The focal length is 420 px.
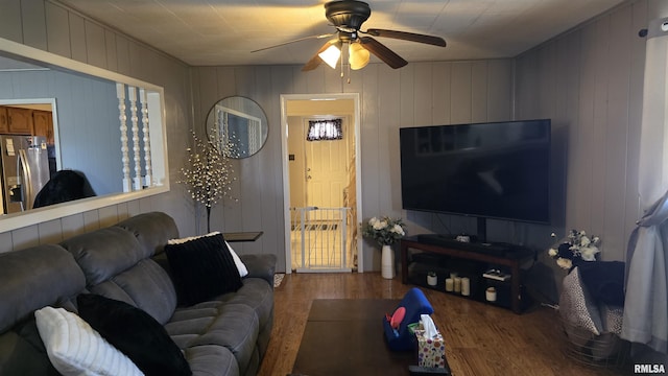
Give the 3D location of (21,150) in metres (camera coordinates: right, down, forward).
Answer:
(-2.93, -0.35, 3.91)

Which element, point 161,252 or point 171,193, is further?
point 171,193

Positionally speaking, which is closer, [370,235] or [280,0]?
[280,0]

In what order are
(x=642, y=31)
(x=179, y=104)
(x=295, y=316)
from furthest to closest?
(x=179, y=104) > (x=295, y=316) > (x=642, y=31)

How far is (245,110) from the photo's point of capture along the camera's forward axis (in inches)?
188

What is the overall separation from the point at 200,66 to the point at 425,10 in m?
2.78

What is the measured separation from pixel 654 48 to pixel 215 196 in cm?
409

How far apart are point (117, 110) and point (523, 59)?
414 cm

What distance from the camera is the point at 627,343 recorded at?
2.70 meters

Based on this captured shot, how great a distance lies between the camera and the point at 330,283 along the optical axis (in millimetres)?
4609

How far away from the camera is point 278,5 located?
9.11 feet

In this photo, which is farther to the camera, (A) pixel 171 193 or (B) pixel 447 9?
(A) pixel 171 193

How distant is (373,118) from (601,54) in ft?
7.46

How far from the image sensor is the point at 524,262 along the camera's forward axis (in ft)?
12.4

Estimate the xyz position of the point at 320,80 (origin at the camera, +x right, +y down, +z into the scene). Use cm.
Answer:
(-15, -122, 475)

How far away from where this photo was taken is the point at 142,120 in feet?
12.4

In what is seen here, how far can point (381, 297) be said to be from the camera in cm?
417

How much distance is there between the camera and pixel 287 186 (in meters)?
4.87

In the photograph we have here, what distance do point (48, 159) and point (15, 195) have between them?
481mm

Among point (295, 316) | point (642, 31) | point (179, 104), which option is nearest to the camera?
point (642, 31)

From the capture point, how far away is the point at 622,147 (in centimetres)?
296

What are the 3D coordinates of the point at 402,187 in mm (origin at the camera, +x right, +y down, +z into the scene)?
(767, -6, 4676)

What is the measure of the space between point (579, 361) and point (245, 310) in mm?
2246
